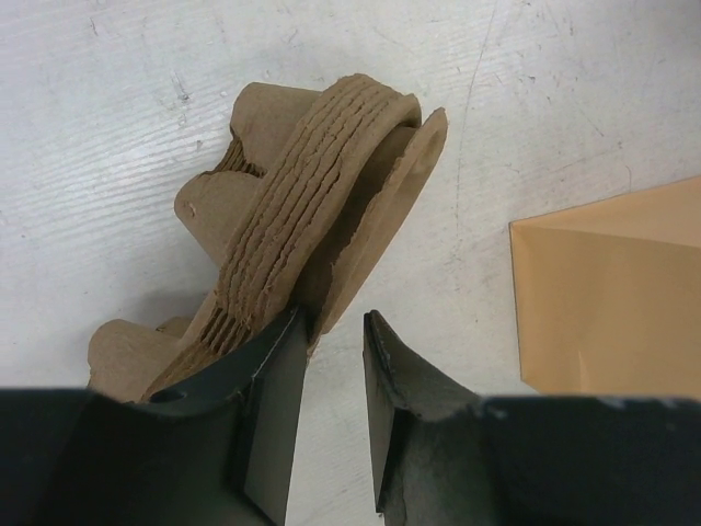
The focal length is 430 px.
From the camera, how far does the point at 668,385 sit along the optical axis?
0.187 meters

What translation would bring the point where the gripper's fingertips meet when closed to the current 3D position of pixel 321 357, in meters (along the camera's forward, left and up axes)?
(0.097, 0.010, -0.034)

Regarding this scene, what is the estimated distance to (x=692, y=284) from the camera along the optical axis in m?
0.166

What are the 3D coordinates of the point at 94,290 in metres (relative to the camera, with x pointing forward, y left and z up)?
(0.207, 0.123, -0.011)

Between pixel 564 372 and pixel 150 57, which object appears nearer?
pixel 150 57

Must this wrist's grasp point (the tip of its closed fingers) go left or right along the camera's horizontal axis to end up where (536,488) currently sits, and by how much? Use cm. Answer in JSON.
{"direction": "right", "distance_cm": 1.8}

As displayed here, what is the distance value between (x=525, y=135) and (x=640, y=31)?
0.103 meters

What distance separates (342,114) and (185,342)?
97mm

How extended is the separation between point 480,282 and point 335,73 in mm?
148

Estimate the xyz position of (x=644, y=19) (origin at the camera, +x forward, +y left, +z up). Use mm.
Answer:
(266, -185, 155)

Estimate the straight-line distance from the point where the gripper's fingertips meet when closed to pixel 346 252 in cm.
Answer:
2.6

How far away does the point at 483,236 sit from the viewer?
0.262 metres

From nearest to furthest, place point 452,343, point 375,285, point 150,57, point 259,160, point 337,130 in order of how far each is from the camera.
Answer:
1. point 337,130
2. point 259,160
3. point 150,57
4. point 375,285
5. point 452,343

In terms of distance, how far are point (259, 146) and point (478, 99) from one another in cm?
14.1

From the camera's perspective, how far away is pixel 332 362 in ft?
0.818

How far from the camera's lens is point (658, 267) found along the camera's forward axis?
0.580ft

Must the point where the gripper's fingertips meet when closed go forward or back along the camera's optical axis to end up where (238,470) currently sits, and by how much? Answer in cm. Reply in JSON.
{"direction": "back", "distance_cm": 8.5}

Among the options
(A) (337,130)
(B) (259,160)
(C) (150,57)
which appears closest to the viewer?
(A) (337,130)

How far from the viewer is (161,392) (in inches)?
3.02

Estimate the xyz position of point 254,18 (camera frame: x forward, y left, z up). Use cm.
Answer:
(20.4, 4.5, 11.9)

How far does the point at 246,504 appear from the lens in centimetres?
7.2

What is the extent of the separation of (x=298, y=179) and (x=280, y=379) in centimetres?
6.4

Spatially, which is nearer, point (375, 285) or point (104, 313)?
point (104, 313)

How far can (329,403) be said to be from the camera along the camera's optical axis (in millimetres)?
254

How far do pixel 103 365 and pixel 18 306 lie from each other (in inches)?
2.71

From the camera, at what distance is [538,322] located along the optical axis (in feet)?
0.861

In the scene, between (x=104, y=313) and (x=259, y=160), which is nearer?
(x=259, y=160)
